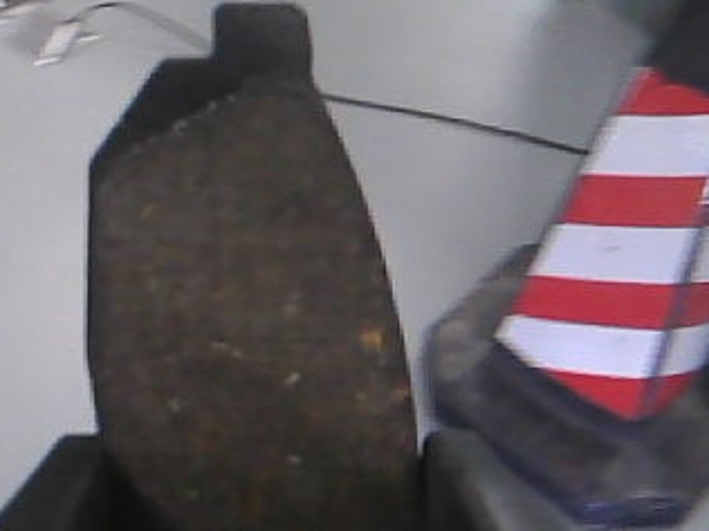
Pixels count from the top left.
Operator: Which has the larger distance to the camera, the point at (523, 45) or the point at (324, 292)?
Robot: the point at (523, 45)
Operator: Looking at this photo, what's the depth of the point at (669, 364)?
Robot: 1.25 metres
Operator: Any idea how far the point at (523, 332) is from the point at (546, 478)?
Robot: 0.17 metres
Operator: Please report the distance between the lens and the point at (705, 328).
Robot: 1.28 metres
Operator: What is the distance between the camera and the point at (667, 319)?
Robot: 1.20 metres
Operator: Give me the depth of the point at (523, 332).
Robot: 1.33 metres
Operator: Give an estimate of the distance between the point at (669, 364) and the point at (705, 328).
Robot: 0.07 metres
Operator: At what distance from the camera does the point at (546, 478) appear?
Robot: 1.29 metres
